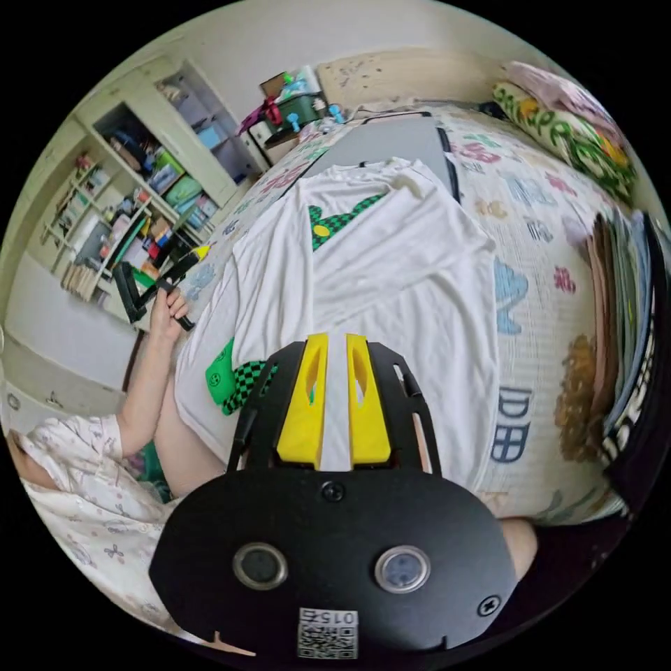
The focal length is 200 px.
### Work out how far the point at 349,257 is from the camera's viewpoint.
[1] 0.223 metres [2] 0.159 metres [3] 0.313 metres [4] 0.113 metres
3

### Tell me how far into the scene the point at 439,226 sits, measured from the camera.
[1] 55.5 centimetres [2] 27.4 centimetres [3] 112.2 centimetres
2

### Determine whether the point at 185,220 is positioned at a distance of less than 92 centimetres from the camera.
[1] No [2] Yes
1

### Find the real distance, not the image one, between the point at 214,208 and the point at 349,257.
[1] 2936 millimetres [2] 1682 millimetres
1

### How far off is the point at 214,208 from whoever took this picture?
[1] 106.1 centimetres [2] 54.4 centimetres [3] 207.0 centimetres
3

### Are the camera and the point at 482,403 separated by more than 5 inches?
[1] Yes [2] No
1

